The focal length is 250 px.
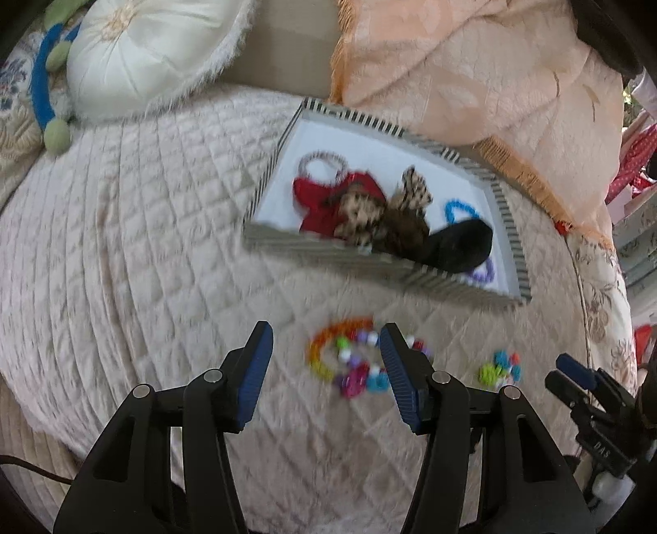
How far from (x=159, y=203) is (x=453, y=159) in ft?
1.318

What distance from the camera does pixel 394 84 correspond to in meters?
0.330

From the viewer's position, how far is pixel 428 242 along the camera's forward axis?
210 millimetres

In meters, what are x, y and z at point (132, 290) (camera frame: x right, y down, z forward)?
(-0.166, 0.018, 0.172)

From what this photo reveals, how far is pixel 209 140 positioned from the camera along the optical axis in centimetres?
27.2

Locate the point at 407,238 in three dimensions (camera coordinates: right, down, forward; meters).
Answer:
(0.070, -0.026, 0.207)

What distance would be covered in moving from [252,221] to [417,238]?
13.6 centimetres

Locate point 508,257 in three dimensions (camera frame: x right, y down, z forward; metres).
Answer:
(0.254, -0.016, 0.285)

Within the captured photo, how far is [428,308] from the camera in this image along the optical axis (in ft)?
0.762

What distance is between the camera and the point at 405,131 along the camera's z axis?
1.026 ft

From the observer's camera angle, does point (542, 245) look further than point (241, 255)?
Yes

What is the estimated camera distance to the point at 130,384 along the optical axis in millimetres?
137

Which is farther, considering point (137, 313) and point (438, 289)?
point (438, 289)

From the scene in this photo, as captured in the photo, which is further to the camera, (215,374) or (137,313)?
(137,313)

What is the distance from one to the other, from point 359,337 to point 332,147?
0.238 meters

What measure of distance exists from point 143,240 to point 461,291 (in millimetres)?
318

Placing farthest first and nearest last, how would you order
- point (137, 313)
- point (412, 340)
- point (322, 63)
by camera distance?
point (322, 63) > point (412, 340) > point (137, 313)

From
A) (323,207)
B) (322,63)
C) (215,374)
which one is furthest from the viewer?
(322,63)

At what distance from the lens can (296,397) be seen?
16.8 cm

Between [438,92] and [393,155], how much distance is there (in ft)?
0.527

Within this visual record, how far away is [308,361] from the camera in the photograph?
18.3cm

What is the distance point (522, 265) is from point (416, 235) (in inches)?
7.43

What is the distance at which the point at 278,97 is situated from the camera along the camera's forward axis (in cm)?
37.2
